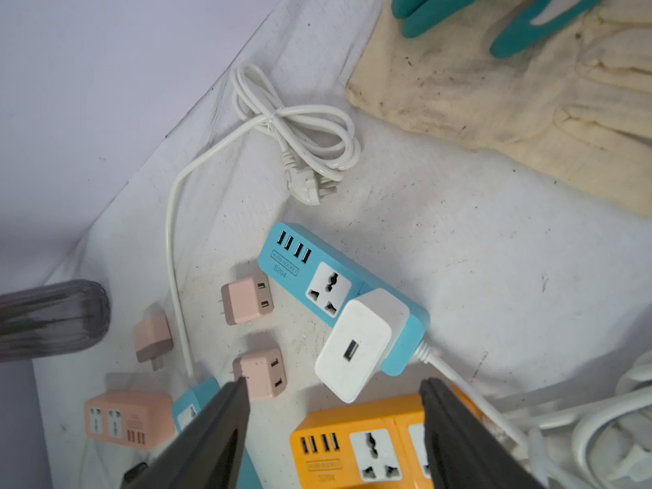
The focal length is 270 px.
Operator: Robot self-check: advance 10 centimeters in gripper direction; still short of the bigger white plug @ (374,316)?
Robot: Nope.
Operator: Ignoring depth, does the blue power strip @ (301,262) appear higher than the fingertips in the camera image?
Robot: Yep.
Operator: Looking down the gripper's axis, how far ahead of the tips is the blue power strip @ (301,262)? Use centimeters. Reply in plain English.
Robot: In the gripper's forward direction, the gap from the tips to the blue power strip @ (301,262) measures 15.1 centimeters.
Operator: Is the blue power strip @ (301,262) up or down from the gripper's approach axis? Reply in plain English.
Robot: In the gripper's own frame, the vertical direction toward the blue power strip @ (301,262) is down.
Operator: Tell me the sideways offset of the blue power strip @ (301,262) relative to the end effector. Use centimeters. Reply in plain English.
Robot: The TCP must translate sideways to align with the blue power strip @ (301,262), by 2.9 centimeters left.
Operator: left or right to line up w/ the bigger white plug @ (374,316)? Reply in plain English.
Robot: To reach the bigger white plug @ (374,316), the hand has to go right.
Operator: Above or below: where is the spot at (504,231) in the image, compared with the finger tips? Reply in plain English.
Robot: The spot at (504,231) appears above the finger tips in the image.
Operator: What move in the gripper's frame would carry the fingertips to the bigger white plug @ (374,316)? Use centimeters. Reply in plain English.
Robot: In the end effector's own frame, reaching the bigger white plug @ (374,316) takes a move of 2.5 centimeters right, 2.2 centimeters down and 6.3 centimeters forward.
